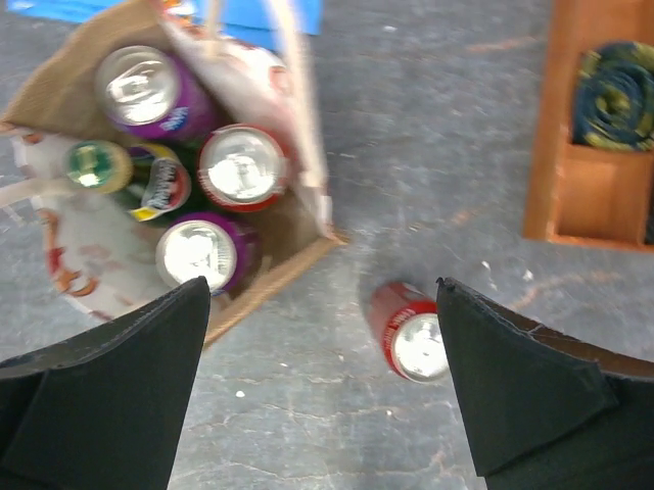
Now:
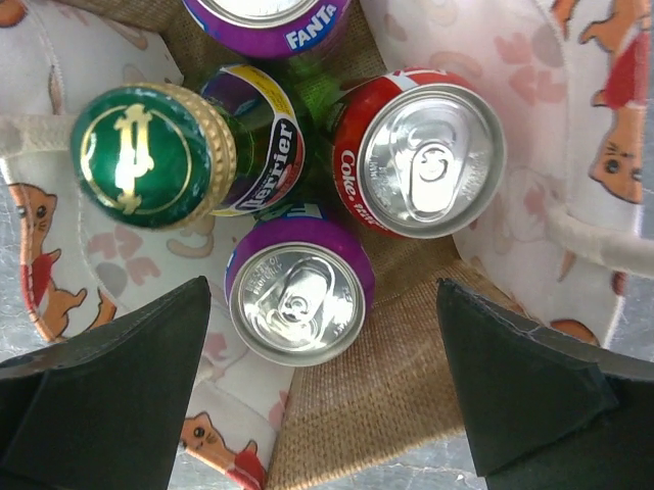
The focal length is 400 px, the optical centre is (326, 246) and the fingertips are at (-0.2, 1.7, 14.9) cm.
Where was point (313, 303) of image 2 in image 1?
[203, 253]
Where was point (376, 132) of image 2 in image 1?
[211, 156]
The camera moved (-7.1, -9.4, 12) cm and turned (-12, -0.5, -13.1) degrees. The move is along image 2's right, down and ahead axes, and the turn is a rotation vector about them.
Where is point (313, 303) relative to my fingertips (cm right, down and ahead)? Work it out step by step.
Same point in image 1: (203, 253)
Lens distortion: small
Without the rotation = (203, 253) rotated by (12, 0.5, 13.1) degrees = (215, 140)
Disparity in y = 140 - 303 = -163 px
Pixels from centre = 140 - 246 = -106 px
Depth = (focal length * move down - pixels from centre * move ahead) / disparity = (400 * (-9.4) - (-106) * 12) / (-163) = (-3760 - (-1272)) / (-163) = -2488 / (-163) = 15.3 cm
Right of the camera = (x - centre x) * depth / focal length = (313 - 326) * 15.3 / 400 = -0.5 cm
Down from the camera = (y - centre y) * depth / focal length = (303 - 246) * 15.3 / 400 = 2.2 cm
From the fingertips = (right, down, depth) - fingertips = (-0.5, 2.2, 15.3) - (-0.2, 1.7, 14.9) = (-0.3, 0.5, 0.4) cm
Between the fingers? yes
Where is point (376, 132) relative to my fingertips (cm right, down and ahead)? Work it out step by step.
Same point in image 1: (211, 156)
Lens distortion: small
Without the rotation = (211, 156) rotated by (12, 0.5, 13.1) degrees = (241, 37)
Disparity in x = 241 - 376 = -135 px
Pixels from centre = 241 - 326 = -85 px
Depth = (focal length * move right - pixels from centre * move ahead) / disparity = (400 * (-7.1) - (-85) * 12) / (-135) = (-2840 - (-1020)) / (-135) = -1820 / (-135) = 13.5 cm
Right of the camera = (x - centre x) * depth / focal length = (376 - 326) * 13.5 / 400 = 1.7 cm
Down from the camera = (y - centre y) * depth / focal length = (132 - 246) * 13.5 / 400 = -3.8 cm
From the fingertips = (right, down, depth) - fingertips = (1.7, -3.8, 13.5) - (-0.2, 1.7, 14.9) = (1.9, -5.5, -1.4) cm
Between the fingers? no
